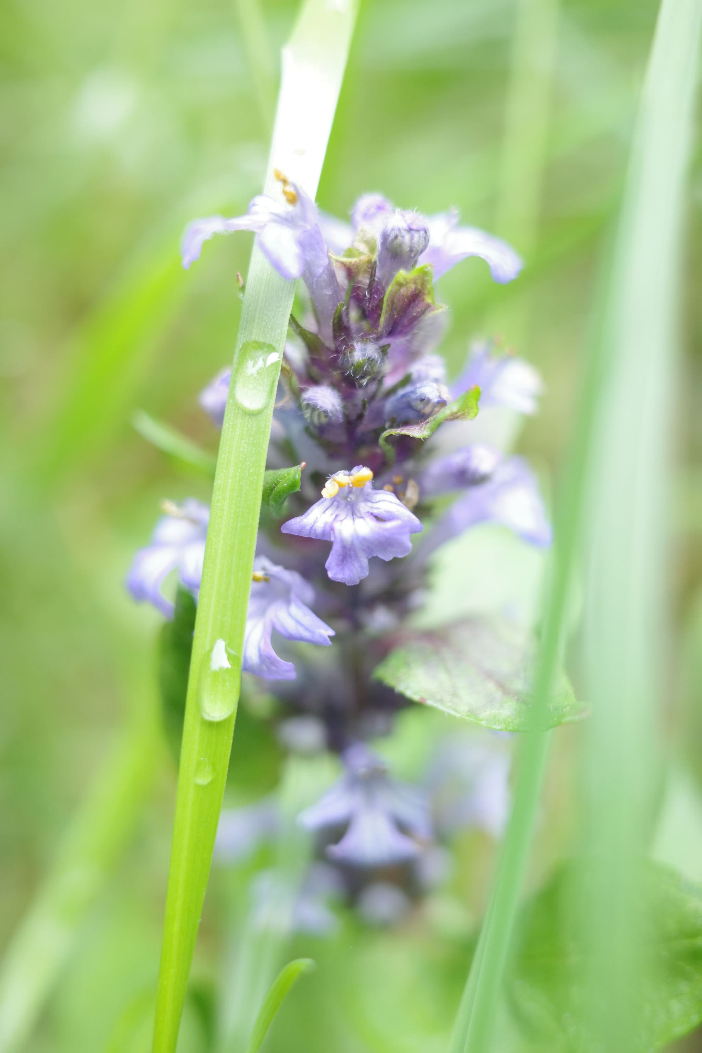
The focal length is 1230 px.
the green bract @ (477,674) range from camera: 9.2 cm
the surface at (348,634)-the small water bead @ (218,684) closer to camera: the small water bead @ (218,684)
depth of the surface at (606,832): 7.0 cm
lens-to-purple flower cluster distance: 8.6 cm
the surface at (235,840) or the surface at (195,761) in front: the surface at (195,761)
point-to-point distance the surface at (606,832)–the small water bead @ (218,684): 2.6 cm
